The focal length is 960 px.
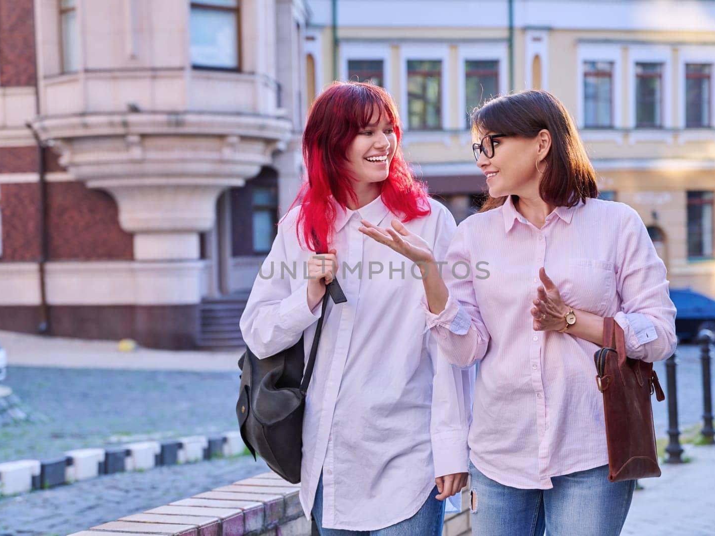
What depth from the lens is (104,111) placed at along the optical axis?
1765 cm

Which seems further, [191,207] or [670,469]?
[191,207]

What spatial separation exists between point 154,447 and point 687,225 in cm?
2063

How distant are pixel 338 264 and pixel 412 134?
870 inches

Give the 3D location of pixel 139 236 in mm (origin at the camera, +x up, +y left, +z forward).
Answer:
(600, 4200, 18583)

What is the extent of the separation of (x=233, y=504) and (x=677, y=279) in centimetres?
2297

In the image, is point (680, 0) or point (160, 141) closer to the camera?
point (160, 141)

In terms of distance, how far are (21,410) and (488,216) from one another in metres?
9.56

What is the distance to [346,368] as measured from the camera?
9.58 ft

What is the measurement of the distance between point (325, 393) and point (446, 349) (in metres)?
0.40

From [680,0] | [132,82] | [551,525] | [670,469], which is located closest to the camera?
[551,525]

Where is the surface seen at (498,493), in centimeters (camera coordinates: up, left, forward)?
(-66, -42, 282)

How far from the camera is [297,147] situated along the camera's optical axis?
69.7 feet

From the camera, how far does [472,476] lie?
2905mm

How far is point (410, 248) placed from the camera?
9.03 ft

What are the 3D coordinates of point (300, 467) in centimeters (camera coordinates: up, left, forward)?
(-62, 18, 297)

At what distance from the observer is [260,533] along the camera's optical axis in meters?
3.73

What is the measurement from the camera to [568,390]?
2.73m

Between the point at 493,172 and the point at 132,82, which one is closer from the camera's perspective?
the point at 493,172

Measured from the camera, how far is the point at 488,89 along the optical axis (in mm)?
24701

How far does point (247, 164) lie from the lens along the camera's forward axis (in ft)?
60.7

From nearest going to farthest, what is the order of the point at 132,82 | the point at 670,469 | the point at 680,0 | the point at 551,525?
the point at 551,525, the point at 670,469, the point at 132,82, the point at 680,0

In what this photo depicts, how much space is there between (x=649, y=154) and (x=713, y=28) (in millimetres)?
3908
